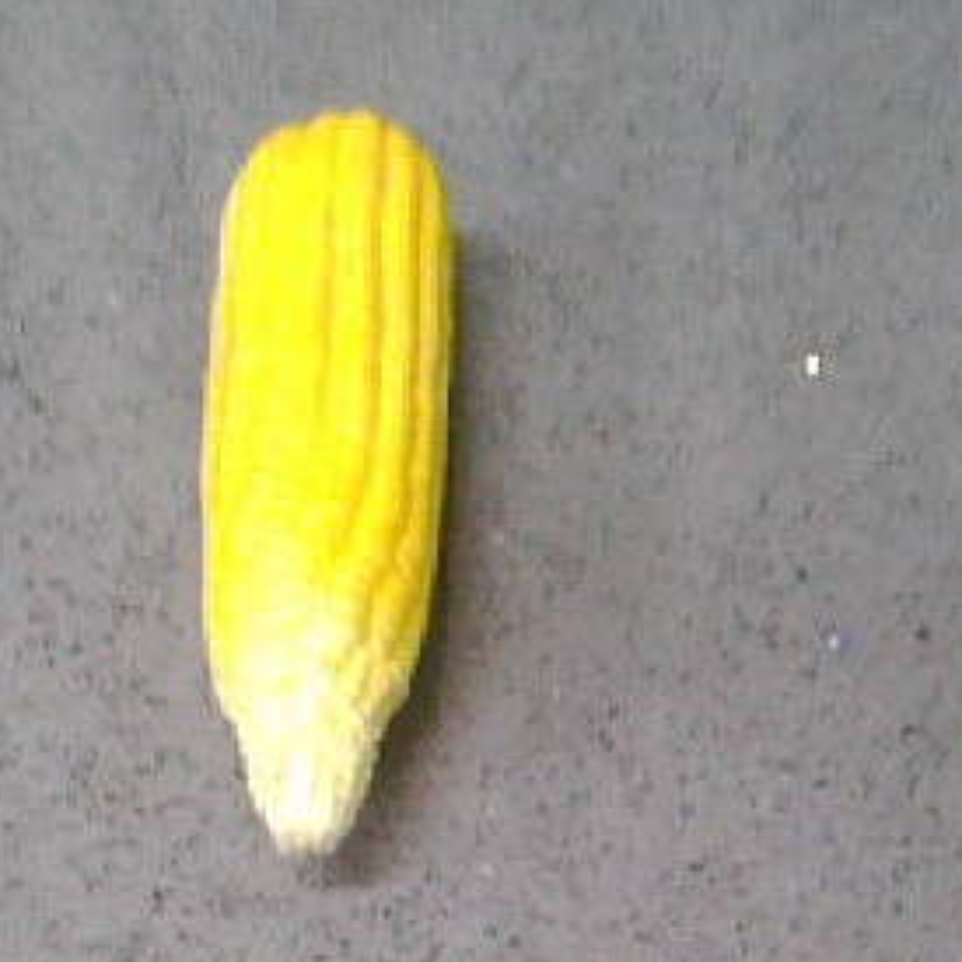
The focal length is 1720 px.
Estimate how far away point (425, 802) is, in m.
0.325
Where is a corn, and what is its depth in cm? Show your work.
Pixel: (334, 313)
Edge pixels: (200, 476), (441, 488)
Span in pixels = √((441 − 200)² + (488 − 476)²) = 241 px
True span ≈ 4.6 cm
Depth = focal length × true span ÷ span in pixels = 1720 × 4.6 ÷ 241 = 32.8 cm
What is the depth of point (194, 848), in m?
0.321
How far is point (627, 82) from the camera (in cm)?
46.1
